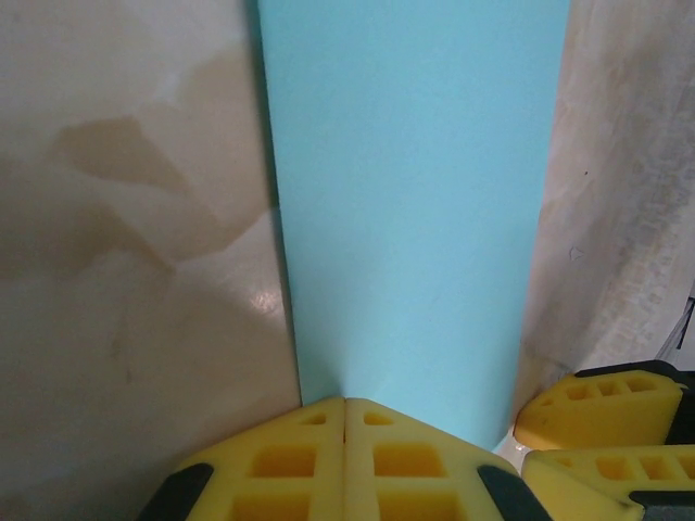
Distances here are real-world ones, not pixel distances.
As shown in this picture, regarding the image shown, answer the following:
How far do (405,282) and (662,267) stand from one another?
335mm

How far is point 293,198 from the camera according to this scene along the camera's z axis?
70mm

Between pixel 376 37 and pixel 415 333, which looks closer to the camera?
pixel 376 37

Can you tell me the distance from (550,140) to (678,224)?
0.278 m

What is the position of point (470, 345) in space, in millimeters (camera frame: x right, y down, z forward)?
(40, 25, 131)

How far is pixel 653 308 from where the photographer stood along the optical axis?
1.161 feet

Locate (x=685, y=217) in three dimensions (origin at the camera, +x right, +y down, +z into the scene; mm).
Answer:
(281, -38, 343)

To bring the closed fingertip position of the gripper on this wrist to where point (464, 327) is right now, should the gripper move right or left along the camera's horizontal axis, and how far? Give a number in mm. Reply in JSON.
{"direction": "right", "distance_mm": 35}

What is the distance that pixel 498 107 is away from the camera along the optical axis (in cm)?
10.5

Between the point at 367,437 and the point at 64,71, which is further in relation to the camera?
the point at 367,437

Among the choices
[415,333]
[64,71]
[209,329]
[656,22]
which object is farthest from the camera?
[656,22]

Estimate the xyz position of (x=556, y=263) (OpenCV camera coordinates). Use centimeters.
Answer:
(8.3, 0.0, 16.3)

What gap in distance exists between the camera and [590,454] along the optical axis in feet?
0.490

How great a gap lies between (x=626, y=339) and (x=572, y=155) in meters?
0.223

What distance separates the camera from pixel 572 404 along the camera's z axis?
0.177 metres

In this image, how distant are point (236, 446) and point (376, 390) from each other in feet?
0.136

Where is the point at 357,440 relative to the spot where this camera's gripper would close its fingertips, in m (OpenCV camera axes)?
(0.002, -0.005, -0.022)

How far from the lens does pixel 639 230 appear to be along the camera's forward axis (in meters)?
0.244

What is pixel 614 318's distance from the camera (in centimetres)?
26.1

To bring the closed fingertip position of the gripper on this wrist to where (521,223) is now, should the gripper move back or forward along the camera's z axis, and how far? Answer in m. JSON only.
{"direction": "forward", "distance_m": 0.038}

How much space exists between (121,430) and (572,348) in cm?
21.5

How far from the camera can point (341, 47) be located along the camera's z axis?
0.068 m

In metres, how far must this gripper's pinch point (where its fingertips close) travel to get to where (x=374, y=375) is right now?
0.012

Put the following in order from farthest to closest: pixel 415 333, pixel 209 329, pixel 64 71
pixel 415 333 > pixel 209 329 > pixel 64 71

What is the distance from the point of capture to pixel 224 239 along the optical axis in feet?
0.209

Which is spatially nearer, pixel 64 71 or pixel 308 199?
pixel 64 71
